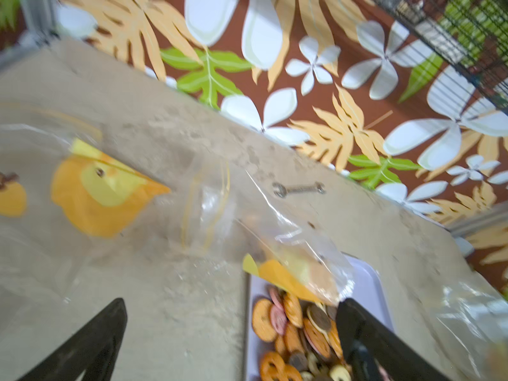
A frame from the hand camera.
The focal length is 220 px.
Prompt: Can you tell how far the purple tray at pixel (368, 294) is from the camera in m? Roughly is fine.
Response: Around 0.38 m

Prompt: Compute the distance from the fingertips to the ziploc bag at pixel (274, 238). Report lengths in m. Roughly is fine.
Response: Around 0.15 m

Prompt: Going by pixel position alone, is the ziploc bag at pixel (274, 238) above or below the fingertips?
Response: Above

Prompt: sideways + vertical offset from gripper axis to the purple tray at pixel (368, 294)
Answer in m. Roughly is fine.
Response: Right 0.24 m, then down 0.24 m

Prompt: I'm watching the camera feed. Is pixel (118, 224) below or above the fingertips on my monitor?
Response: Above

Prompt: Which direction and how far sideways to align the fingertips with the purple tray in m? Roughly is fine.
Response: Right 0.24 m

